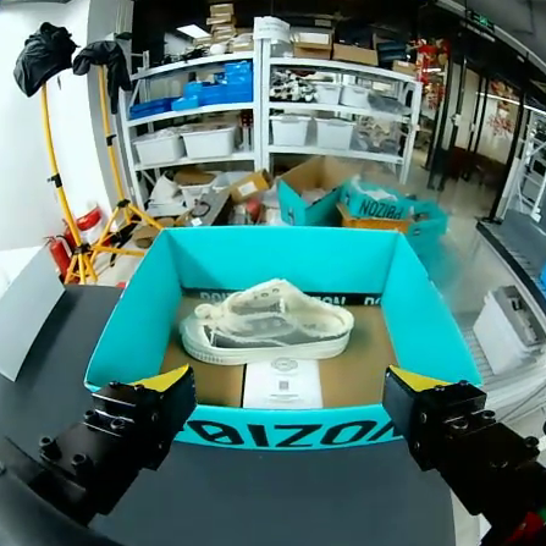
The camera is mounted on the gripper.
Which direction should a lid resting on the shoe be shifted in the image to cover the shoebox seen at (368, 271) instead, left or right?
=> right
Numbering them 1 and 2 from the left in this photo, which gets number 1, the shoe or the shoebox?
=> the shoe
